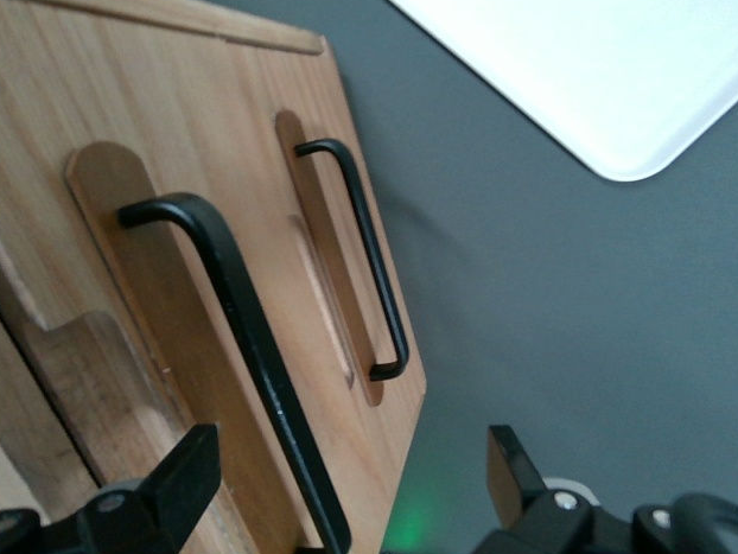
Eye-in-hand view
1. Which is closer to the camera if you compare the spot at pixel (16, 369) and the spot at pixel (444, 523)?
The spot at pixel (16, 369)
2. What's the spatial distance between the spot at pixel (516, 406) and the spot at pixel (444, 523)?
7.9 inches
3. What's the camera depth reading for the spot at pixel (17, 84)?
5.1 inches
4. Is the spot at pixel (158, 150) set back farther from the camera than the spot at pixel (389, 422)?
No
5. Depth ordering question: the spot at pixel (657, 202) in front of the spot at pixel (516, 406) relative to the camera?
Yes
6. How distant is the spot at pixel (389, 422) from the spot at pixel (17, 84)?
11.8 inches
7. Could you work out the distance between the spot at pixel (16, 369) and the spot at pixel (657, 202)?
15.6 inches
